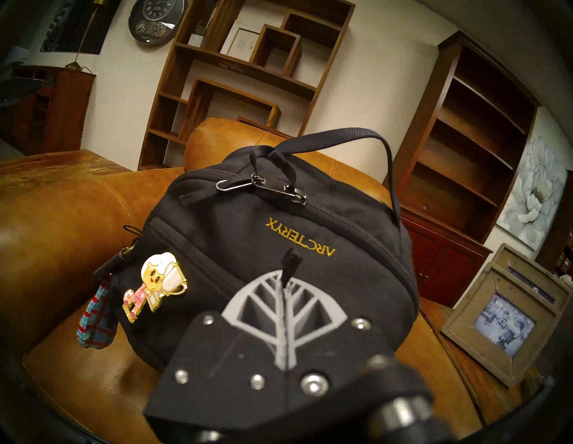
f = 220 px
I'd like the distance from the camera to pixel (421, 251). Measure in meters. Roughly is fine. Digits only. 1.5
Tell me the distance from the camera to pixel (496, 198). Measure in meters. Roughly is fine. Digits only. 1.5
Of pixel (420, 28) and pixel (188, 162), is the latter farther from the camera? (Y/N) N
What depth does the camera see pixel (339, 78) at? Measure in meters. Roughly is fine. Digits only. 1.6
pixel (174, 107) vs pixel (459, 370), which is further away pixel (174, 107)
